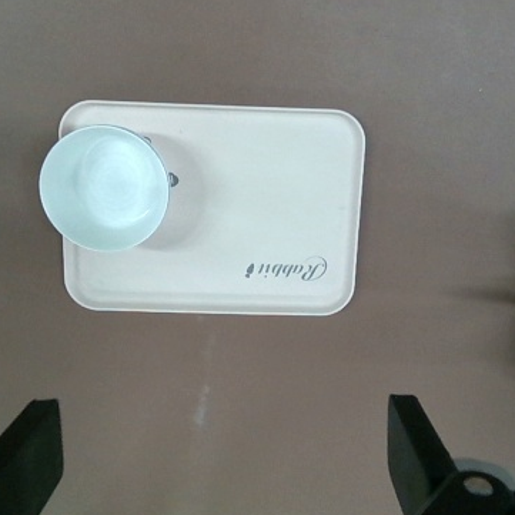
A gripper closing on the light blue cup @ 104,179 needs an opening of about 11.7 cm.
